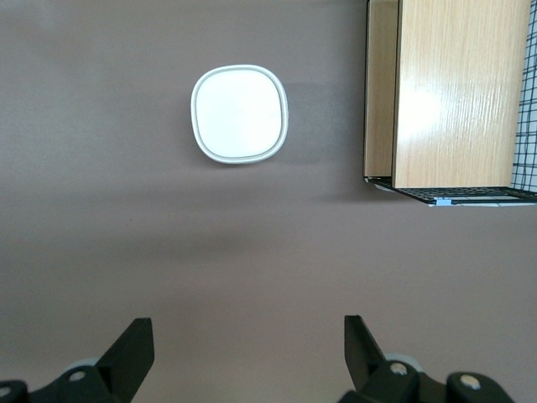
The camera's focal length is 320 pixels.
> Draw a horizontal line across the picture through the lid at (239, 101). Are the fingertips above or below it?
Below.
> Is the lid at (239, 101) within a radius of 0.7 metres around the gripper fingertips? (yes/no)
Yes.
